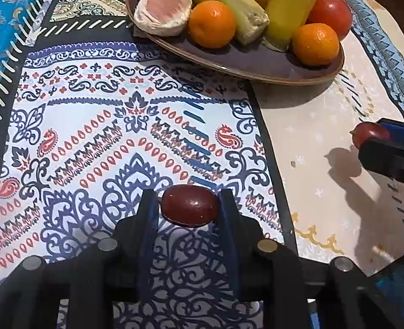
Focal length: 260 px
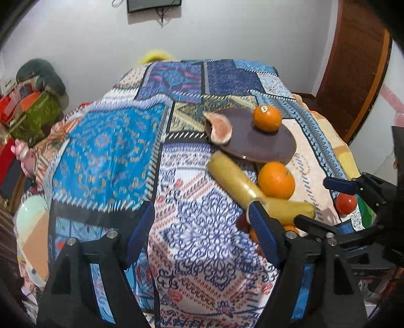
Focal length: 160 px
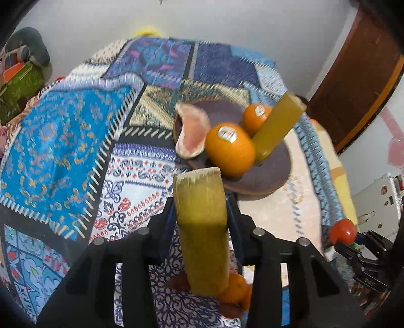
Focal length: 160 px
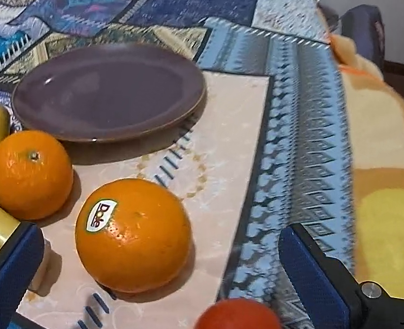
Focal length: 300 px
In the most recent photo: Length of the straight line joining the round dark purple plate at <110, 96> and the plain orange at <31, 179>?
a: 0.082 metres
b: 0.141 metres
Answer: b
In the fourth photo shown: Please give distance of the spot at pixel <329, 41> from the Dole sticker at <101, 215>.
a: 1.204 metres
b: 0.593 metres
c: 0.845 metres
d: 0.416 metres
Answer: d
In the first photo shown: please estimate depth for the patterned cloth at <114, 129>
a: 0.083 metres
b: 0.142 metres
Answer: b
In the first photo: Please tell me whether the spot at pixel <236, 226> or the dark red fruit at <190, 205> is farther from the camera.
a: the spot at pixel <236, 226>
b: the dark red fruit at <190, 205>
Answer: b
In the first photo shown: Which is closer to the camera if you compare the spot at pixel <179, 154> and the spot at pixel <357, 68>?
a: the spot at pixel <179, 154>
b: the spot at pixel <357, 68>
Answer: a
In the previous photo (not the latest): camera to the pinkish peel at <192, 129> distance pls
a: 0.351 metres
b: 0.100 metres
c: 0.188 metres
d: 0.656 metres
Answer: c
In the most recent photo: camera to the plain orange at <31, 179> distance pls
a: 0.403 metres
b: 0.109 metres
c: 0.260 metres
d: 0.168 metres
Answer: d
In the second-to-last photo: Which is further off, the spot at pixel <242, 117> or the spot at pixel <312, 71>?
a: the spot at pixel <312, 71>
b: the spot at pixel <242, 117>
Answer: a
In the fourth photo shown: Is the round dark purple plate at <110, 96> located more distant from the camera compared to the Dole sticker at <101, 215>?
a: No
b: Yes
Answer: b
